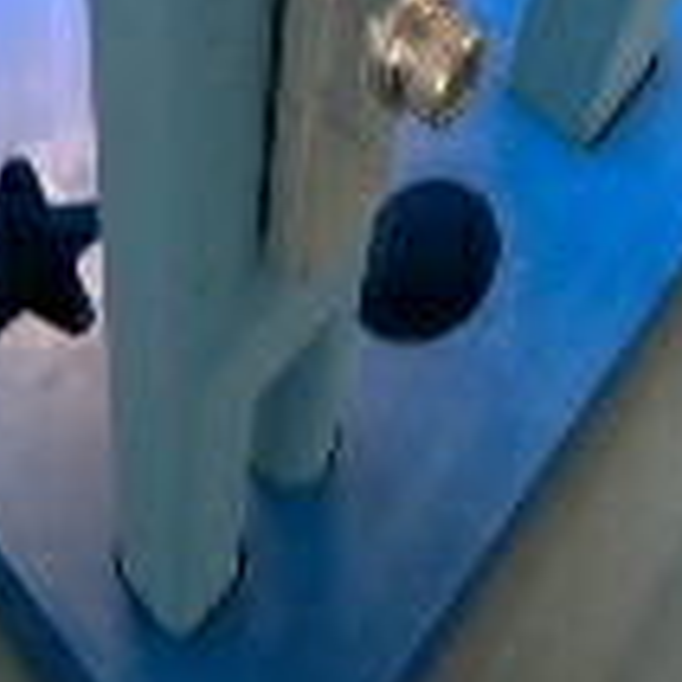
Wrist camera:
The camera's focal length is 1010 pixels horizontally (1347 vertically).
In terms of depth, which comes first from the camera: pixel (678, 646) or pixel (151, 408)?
Pixel (151, 408)

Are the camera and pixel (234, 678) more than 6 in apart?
Yes

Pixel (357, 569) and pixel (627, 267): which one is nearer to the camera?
Pixel (357, 569)

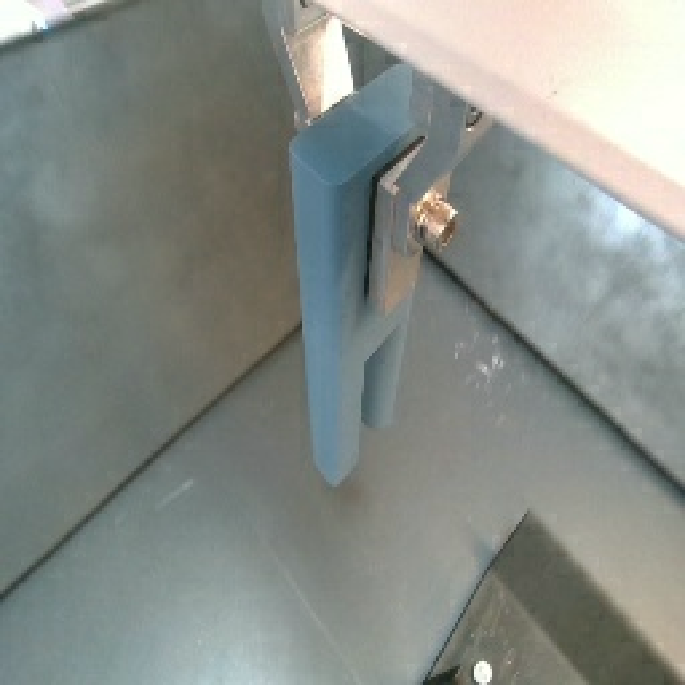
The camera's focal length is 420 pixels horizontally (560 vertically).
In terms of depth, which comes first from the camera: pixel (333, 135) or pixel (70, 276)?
Pixel (333, 135)

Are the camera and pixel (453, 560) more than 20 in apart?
No

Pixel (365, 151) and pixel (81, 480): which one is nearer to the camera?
Pixel (365, 151)

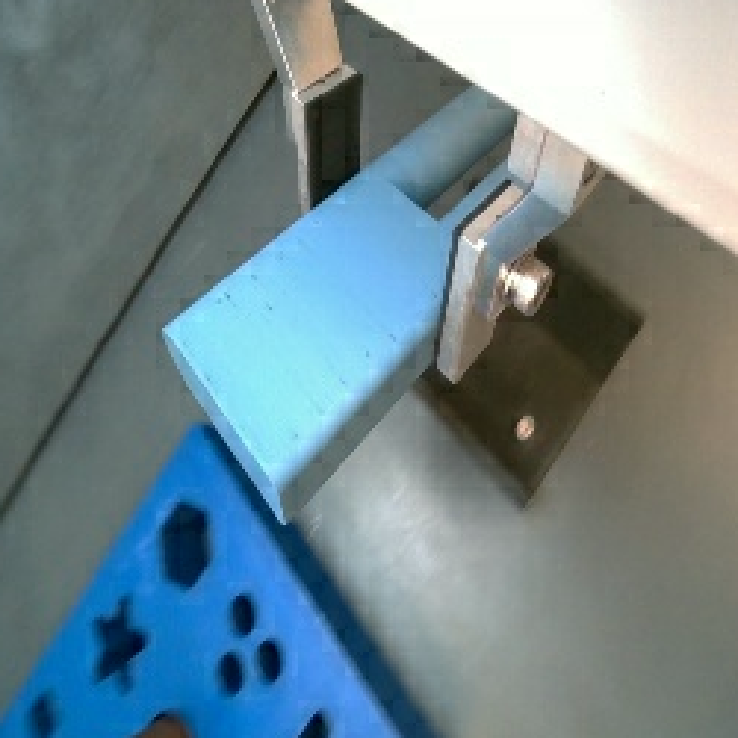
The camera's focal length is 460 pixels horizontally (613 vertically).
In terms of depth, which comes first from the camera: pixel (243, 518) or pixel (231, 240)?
Pixel (243, 518)

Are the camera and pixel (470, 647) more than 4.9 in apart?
Yes

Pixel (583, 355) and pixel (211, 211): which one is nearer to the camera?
Pixel (583, 355)

